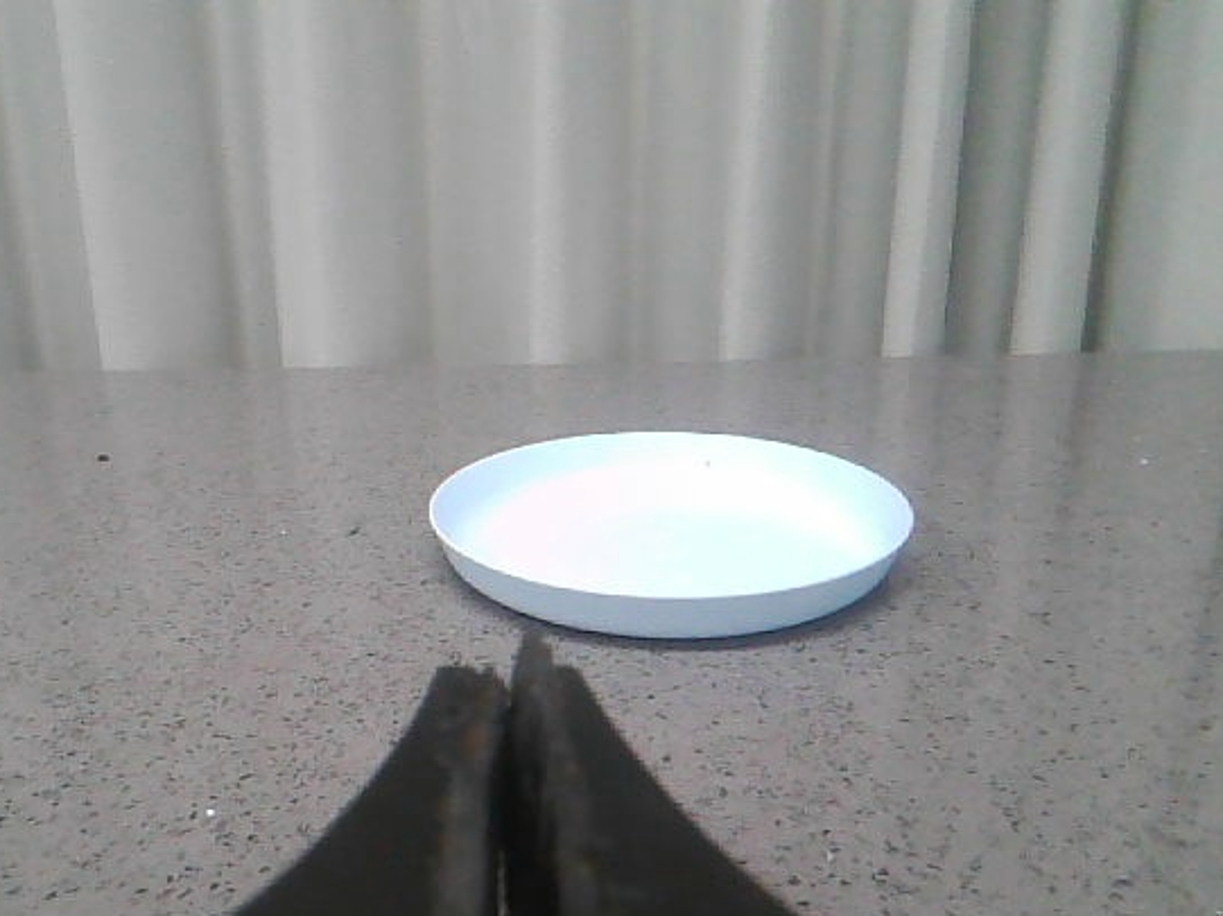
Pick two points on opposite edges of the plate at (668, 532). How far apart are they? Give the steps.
Actual size ≈ 17.5 cm
Opposite edges: (435, 536), (912, 536)
Size in the image = 912 - 435 = 477 px
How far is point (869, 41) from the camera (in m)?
0.695
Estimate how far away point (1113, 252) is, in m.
0.754
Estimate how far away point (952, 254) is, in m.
0.744
